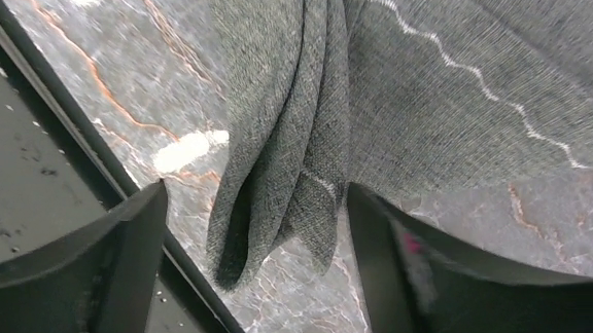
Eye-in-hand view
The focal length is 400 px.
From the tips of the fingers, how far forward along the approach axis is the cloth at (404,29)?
I'd say 61 millimeters.
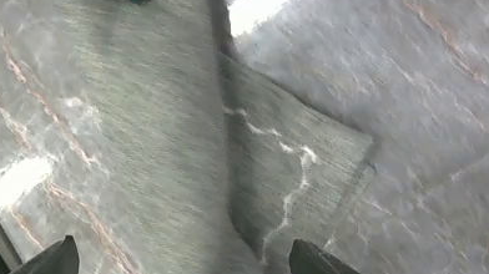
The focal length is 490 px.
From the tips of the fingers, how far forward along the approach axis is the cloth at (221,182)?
I'd say 56 millimeters.
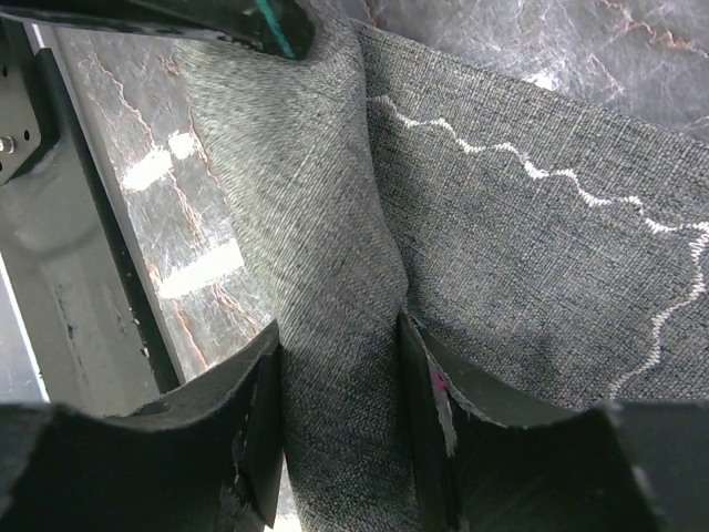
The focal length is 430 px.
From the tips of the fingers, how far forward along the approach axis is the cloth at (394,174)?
I'd say 38 millimeters.
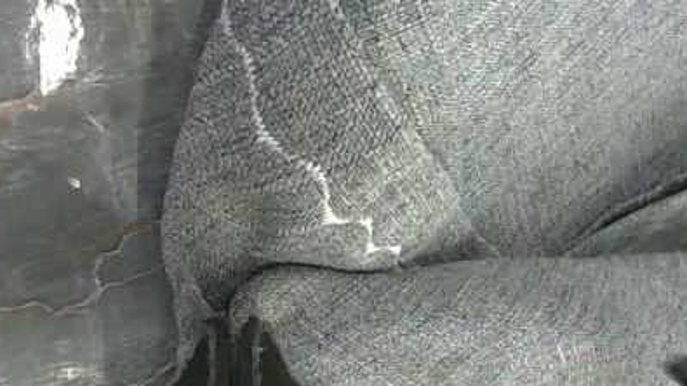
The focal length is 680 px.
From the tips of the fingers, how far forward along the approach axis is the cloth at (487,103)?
I'd say 62 millimeters.
